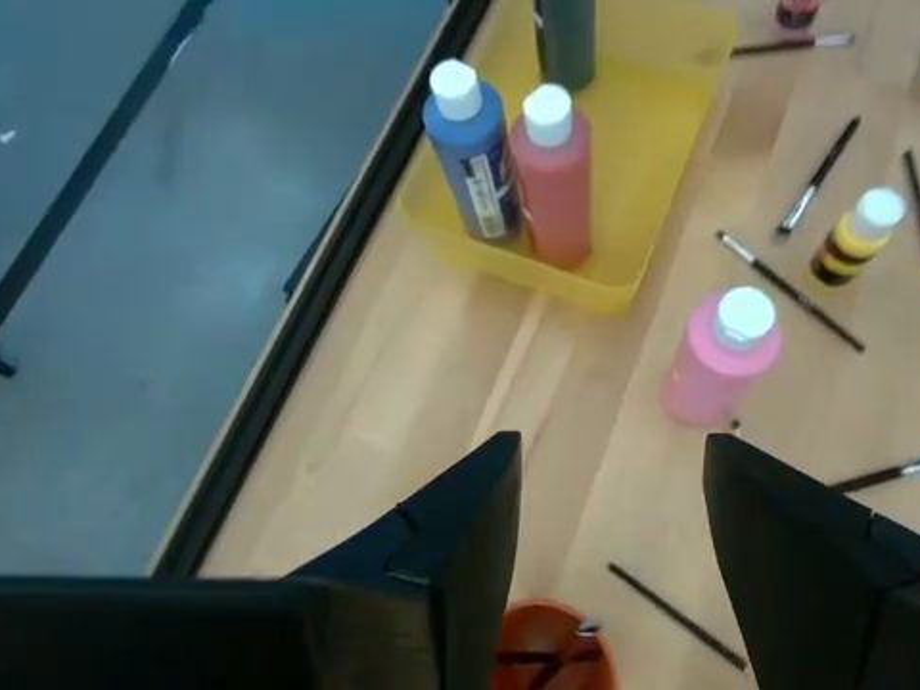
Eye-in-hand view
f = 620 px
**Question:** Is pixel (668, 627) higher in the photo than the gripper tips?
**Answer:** No.

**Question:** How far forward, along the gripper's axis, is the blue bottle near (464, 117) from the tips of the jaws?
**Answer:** Looks like 295 mm.

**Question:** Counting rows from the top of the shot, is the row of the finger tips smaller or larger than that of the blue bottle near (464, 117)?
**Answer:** The row number is larger for the finger tips.

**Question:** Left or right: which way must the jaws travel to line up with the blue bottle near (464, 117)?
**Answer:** That's left.

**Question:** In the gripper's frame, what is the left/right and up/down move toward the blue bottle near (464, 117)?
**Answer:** It's 64 mm left and 60 mm up.

